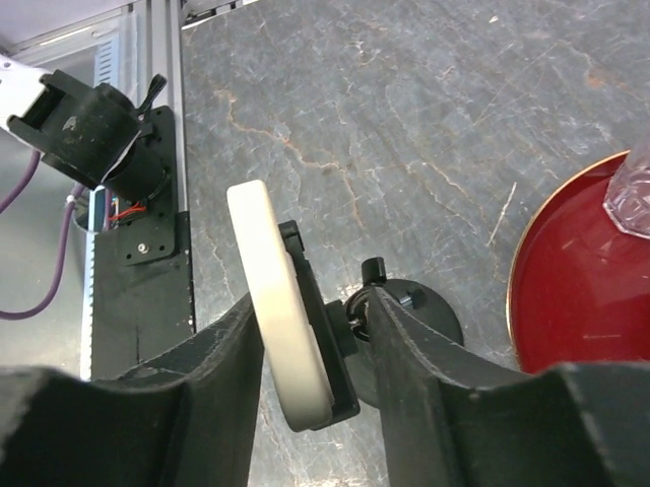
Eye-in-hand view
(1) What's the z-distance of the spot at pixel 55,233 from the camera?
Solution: Estimated at 474 millimeters.
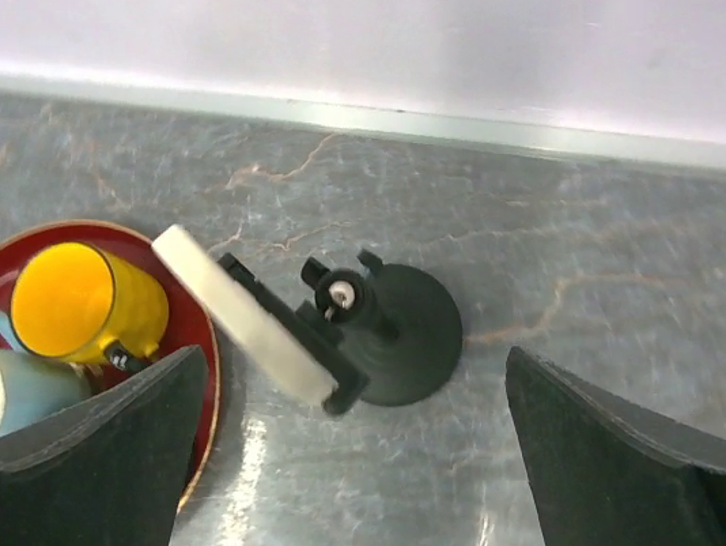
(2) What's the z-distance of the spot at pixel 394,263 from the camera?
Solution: Estimated at 437 millimeters.
